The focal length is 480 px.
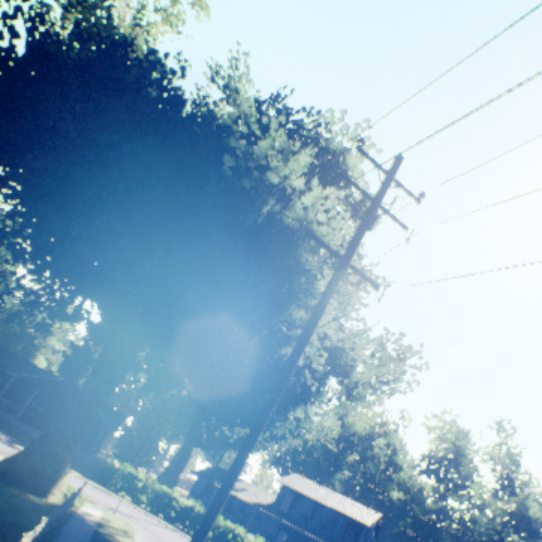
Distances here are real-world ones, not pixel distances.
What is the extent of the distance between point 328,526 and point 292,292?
3900 centimetres

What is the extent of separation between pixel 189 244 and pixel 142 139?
4537mm

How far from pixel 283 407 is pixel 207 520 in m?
23.7

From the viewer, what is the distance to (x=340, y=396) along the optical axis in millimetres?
28212

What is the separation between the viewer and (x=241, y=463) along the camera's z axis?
7993mm

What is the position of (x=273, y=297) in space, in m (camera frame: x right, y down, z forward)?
(0.15, 1.24, 20.60)

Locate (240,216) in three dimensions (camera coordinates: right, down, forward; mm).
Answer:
(-1206, -2139, 20406)

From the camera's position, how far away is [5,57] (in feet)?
67.3

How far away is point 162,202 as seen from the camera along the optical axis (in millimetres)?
20385

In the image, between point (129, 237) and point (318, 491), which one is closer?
point (129, 237)

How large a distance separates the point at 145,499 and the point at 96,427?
52.8ft

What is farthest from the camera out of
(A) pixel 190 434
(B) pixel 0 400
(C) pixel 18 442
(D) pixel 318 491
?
(A) pixel 190 434

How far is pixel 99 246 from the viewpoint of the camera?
19.0 meters

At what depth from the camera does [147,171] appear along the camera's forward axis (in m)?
18.7

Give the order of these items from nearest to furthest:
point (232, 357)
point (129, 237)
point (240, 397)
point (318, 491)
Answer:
point (129, 237) → point (240, 397) → point (232, 357) → point (318, 491)

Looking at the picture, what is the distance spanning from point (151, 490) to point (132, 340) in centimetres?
2047

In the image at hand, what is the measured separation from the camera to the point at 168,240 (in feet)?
65.4

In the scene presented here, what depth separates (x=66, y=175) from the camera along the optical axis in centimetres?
1786

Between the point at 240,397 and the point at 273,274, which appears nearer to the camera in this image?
the point at 273,274

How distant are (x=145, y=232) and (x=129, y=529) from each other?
15.7 m

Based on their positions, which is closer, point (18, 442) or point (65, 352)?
point (18, 442)

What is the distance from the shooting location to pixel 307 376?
2293 cm

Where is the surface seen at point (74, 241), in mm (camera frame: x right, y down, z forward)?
(-7701, -1011, 19653)
